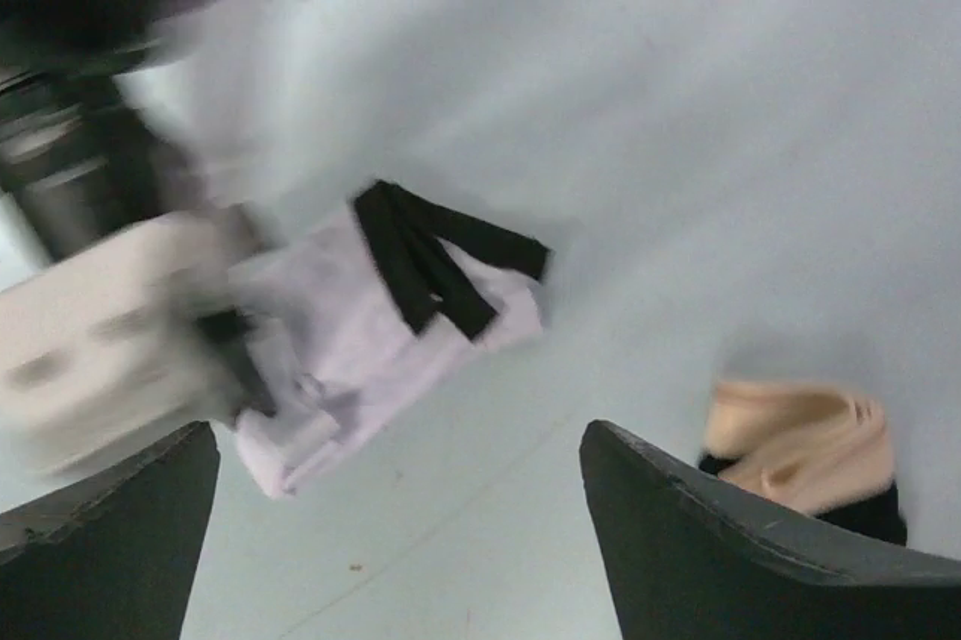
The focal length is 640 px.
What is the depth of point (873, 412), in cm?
26.7
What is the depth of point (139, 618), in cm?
10.5
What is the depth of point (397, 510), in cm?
30.4
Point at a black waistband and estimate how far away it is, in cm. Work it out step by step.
Location: (406, 224)
Edges: (412, 330), (458, 212)
Size in the image = sqrt((458 - 412)**2 + (330 - 212)**2) = 127 px
Physical size ~ 6.5 cm
Distance = focal length * physical size / size in the image = 640 * 6.5 / 127 = 32.8 cm
